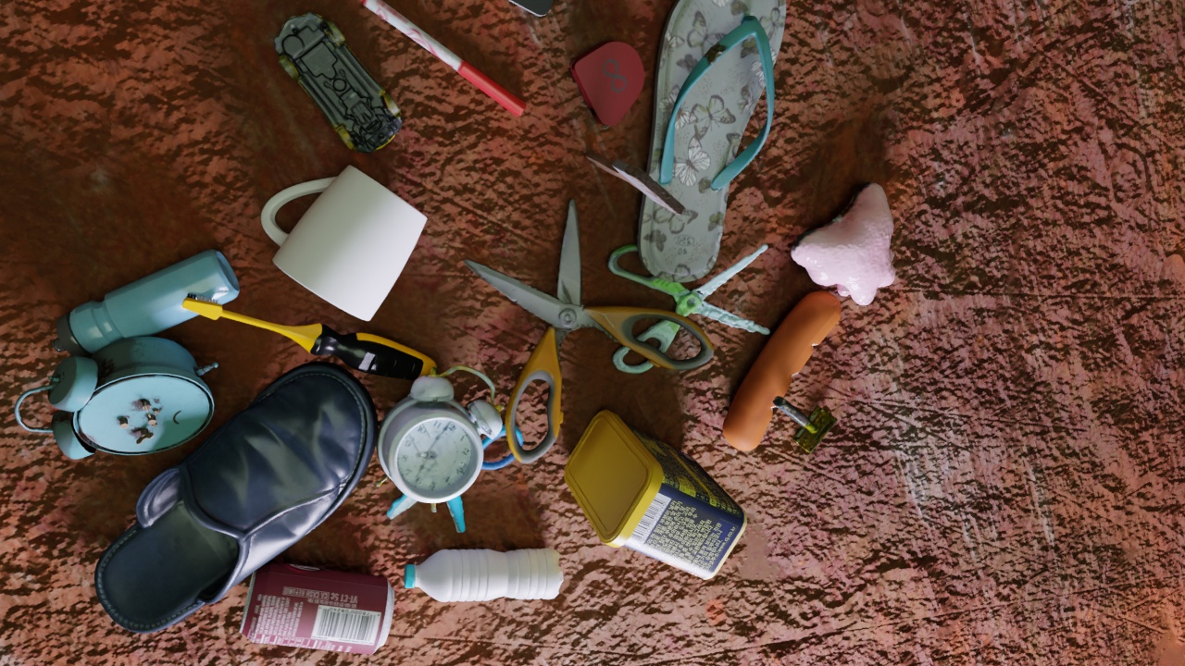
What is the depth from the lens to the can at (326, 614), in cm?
70.5
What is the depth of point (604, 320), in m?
0.703
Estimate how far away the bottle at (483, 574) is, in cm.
74.8
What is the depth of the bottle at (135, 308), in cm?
61.5
